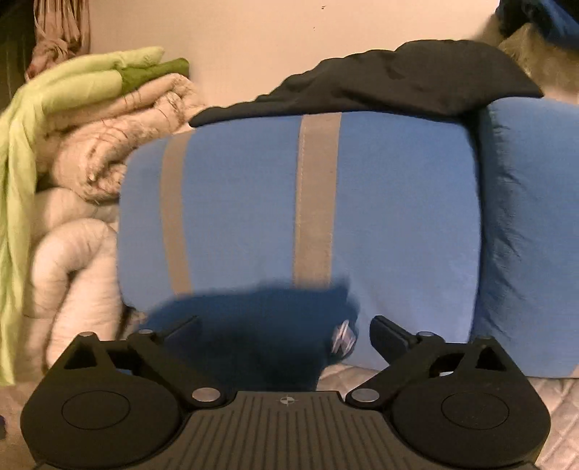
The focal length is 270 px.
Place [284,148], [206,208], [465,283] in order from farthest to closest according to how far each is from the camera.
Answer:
[206,208], [284,148], [465,283]

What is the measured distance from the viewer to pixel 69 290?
352 millimetres

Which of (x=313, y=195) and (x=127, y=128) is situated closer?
(x=313, y=195)

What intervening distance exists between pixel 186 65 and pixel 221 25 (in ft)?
0.485

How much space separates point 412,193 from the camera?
0.749 feet

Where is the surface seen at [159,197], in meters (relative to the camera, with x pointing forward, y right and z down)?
(0.349, -0.182, -0.076)

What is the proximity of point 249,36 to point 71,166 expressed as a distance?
19.43 inches

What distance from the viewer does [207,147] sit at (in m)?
0.308

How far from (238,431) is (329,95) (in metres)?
0.295

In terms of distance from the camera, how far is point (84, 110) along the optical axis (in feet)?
1.238

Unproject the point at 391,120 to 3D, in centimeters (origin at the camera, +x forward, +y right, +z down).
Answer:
(23.0, 10.2, -12.9)

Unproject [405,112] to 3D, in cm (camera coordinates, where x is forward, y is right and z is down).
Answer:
(23.0, 12.0, -14.1)

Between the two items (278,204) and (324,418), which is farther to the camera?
(278,204)

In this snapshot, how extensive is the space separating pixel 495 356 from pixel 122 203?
0.508m

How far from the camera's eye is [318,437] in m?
0.045

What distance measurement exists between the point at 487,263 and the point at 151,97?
2.288 feet

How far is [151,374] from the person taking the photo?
68 mm

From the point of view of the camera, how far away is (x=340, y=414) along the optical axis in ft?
0.168

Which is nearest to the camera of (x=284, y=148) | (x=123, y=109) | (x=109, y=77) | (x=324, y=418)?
(x=324, y=418)

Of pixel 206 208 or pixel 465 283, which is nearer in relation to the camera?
pixel 465 283

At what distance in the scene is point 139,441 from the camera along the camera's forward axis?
37 mm

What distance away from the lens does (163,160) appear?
0.341 m

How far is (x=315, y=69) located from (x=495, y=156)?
257mm
